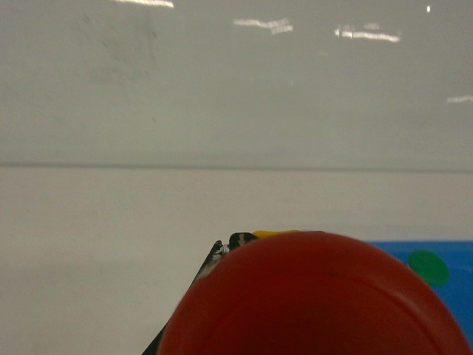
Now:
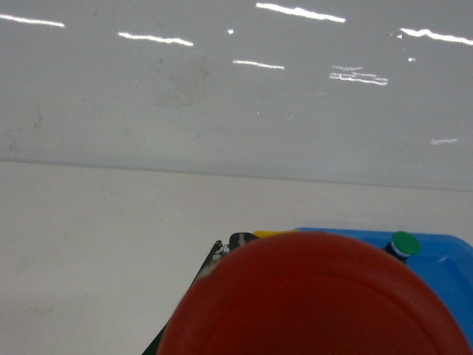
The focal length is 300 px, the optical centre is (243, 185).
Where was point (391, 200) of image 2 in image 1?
[404, 192]
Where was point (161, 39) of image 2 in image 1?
out of view
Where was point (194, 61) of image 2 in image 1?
[132, 18]
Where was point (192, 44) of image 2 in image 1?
out of view
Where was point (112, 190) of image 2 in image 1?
[42, 196]
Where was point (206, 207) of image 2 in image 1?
[164, 214]
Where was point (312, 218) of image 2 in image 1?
[302, 222]
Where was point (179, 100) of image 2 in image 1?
[121, 73]
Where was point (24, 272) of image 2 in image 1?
out of view
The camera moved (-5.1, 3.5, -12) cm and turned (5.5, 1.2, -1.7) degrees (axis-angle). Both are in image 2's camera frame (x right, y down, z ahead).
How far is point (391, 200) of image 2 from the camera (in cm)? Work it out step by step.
Match in image 1: (404, 192)
Lens distortion: small
Without the rotation = (404, 192) rotated by (-5.5, -1.2, 1.7) degrees = (396, 225)
Disparity in y = 225 − 200 = 25 px
Pixels from centre = 225 − 185 = 40 px
Depth = (focal length × move down − pixels from centre × move ahead) ÷ disparity = (300 × 3.5 − 40 × (-12)) ÷ 25 = (1050 − (-480)) ÷ 25 = 1530 ÷ 25 = 61.2 cm
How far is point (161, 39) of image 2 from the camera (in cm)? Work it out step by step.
Match in image 1: out of view, so can't triangulate
Depth ≈ 45.9 cm
